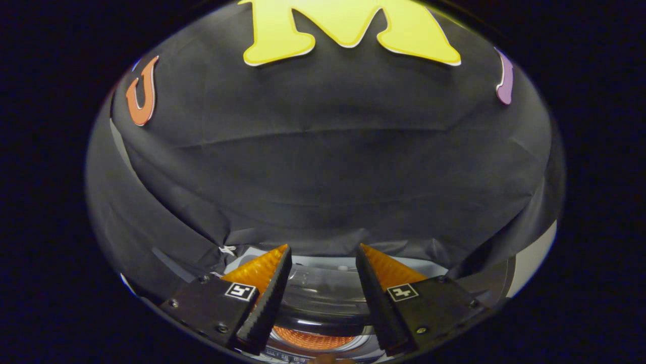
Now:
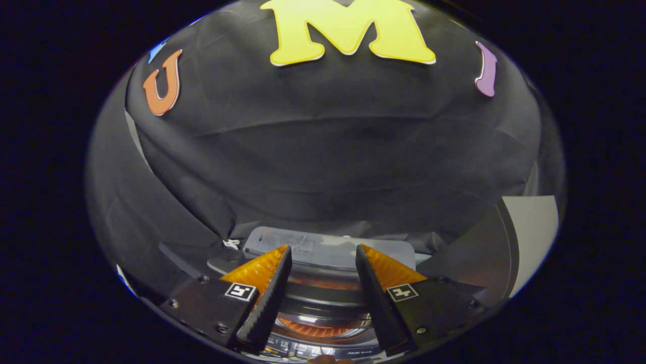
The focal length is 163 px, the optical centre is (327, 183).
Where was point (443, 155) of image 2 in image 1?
[452, 167]
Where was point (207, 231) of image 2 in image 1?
[201, 239]
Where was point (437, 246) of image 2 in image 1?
[437, 253]
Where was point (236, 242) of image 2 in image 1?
[232, 248]
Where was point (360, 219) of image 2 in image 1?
[358, 227]
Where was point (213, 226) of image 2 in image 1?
[207, 234]
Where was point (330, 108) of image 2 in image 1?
[324, 116]
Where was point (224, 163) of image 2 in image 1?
[211, 175]
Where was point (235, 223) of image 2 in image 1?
[230, 230]
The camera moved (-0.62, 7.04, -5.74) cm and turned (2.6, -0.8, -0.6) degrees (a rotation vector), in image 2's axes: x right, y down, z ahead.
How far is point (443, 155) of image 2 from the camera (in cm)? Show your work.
Same point in image 1: (452, 167)
Lens distortion: too large to triangulate
Estimated depth ≈ 41.4 cm
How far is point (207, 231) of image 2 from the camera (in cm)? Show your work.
Same point in image 1: (201, 239)
Lens distortion: too large to triangulate
Estimated depth ≈ 76.4 cm
